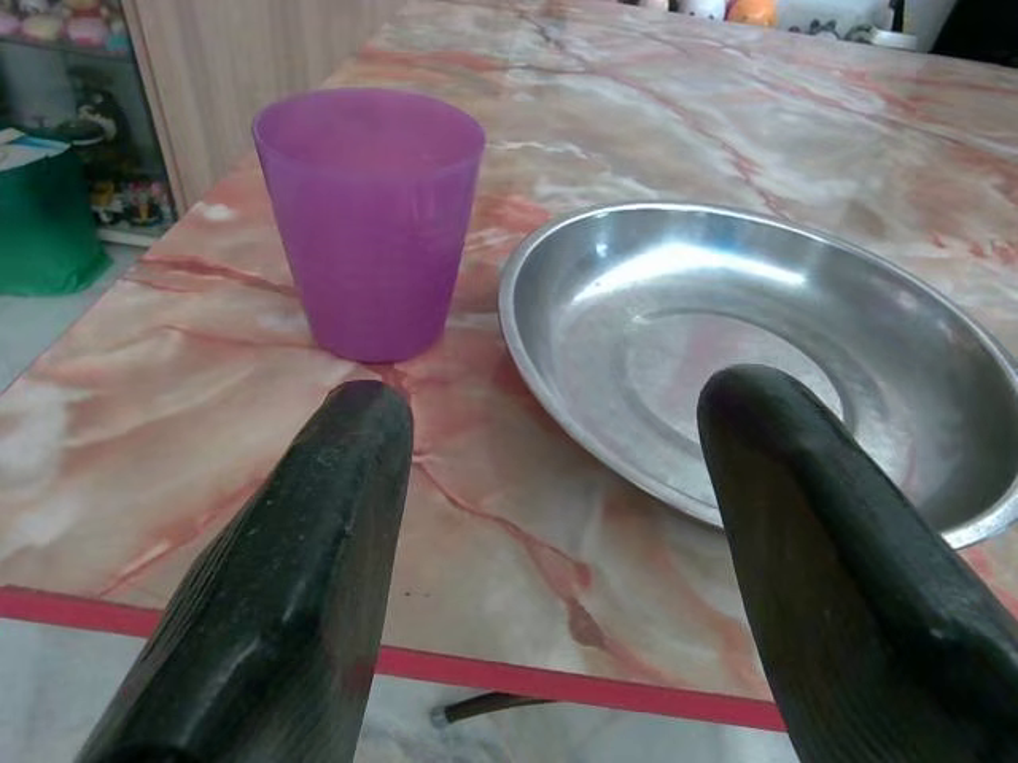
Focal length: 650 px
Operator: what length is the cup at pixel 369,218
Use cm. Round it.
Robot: Around 10 cm, longest side.
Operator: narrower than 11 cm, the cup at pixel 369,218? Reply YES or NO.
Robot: YES
